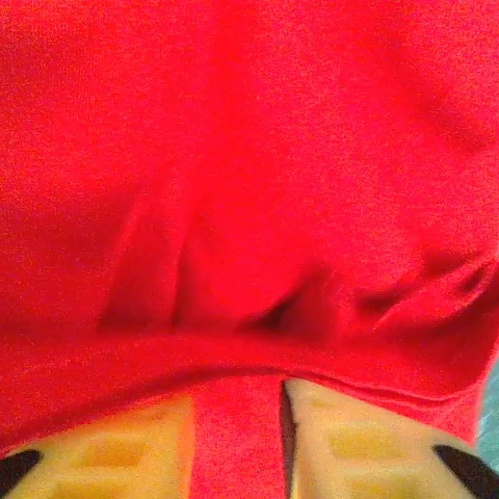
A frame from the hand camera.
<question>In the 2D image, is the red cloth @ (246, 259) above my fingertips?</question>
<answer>Yes.</answer>
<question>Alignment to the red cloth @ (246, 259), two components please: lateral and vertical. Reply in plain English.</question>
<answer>In the plane at right angles to the fingers, the tool must move to align with the red cloth @ (246, 259) by 0.3 centimeters to the right and 2.3 centimeters up.</answer>
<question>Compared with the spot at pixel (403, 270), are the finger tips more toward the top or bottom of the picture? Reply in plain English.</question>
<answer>The finger tips are closer to the bottom edge than the spot at pixel (403, 270).</answer>
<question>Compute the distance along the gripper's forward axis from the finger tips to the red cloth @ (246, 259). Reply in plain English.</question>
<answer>Along the tool axis, the red cloth @ (246, 259) sits beyond the tool tip by 2.8 centimeters.</answer>
